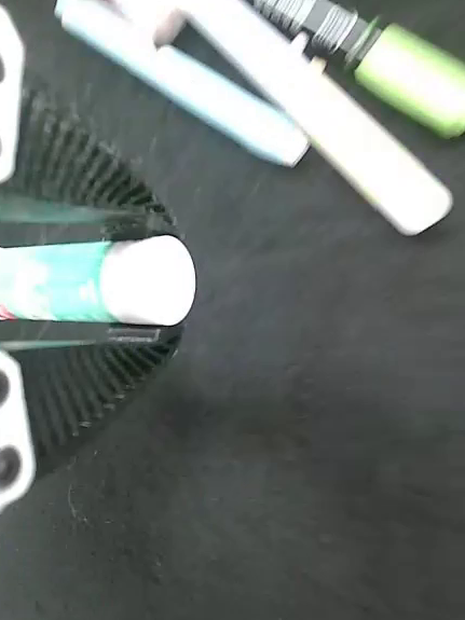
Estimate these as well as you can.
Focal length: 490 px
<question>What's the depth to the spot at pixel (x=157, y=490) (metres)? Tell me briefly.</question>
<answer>Roughly 0.199 metres from the viewpoint.</answer>
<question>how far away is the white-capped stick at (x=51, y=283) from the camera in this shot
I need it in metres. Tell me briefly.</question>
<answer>0.130 metres or so.</answer>
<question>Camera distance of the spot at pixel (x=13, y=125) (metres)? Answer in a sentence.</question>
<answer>I'd estimate 0.078 metres.</answer>
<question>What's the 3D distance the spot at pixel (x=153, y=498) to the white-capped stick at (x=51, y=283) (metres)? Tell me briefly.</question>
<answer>About 0.110 metres, straight-line.</answer>
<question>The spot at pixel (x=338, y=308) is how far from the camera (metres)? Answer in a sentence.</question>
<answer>Its depth is about 0.168 metres.</answer>
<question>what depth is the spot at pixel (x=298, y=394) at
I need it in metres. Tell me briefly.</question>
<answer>Somewhere near 0.174 metres.</answer>
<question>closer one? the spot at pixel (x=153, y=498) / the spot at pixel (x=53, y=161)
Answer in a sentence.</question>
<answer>The nearer one is the spot at pixel (x=53, y=161).</answer>
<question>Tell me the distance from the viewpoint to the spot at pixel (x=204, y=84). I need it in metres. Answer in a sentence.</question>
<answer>It's 0.186 metres away.</answer>
